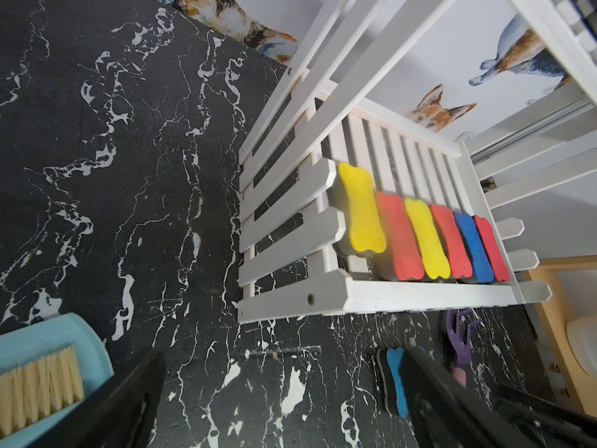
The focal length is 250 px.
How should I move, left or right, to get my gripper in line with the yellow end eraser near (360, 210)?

right

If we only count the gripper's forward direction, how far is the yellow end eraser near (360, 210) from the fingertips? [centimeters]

11.0

